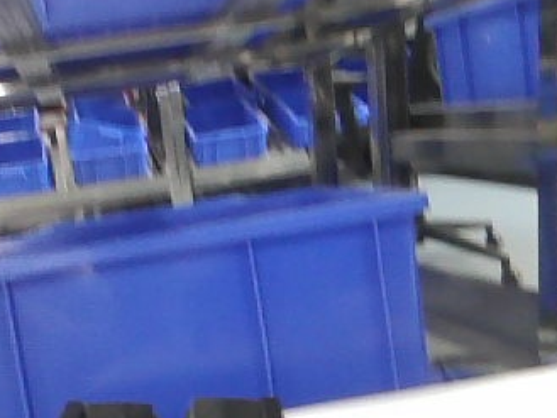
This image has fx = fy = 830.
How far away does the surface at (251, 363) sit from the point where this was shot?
65.3 centimetres.
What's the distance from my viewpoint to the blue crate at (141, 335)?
63.1 centimetres.
